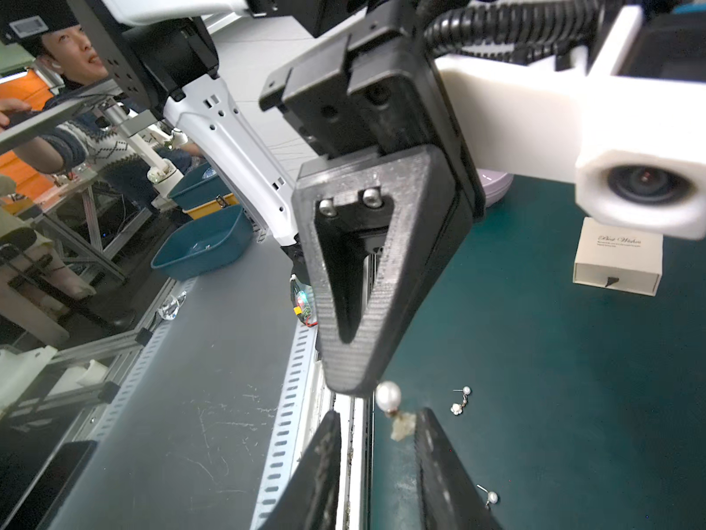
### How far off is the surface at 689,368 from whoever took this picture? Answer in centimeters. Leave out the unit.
27.2

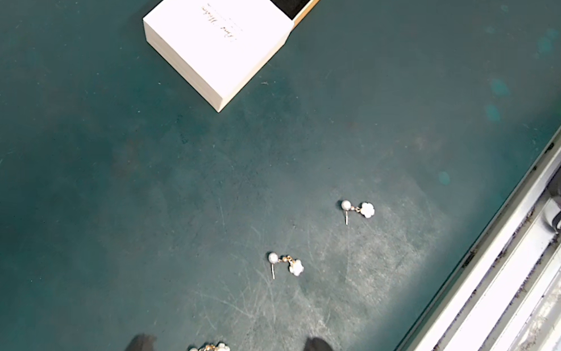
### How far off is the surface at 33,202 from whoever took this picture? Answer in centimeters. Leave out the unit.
28.2

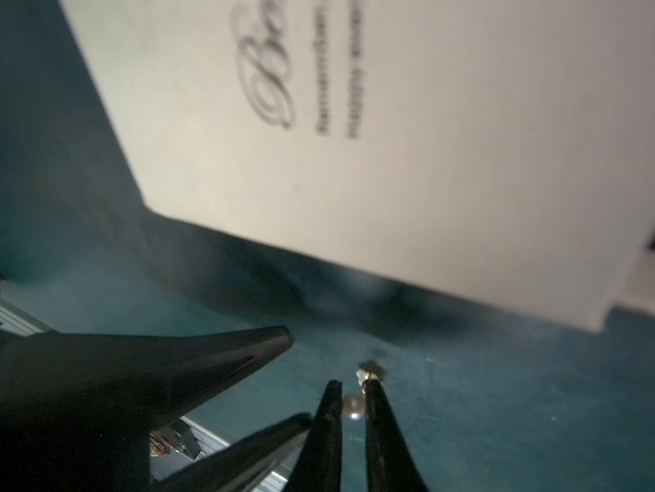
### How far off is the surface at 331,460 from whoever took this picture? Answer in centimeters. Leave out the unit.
7.0

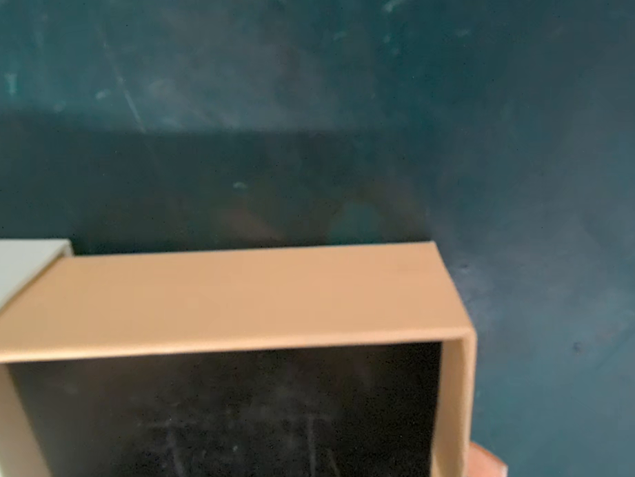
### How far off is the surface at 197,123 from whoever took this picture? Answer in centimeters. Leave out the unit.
9.5

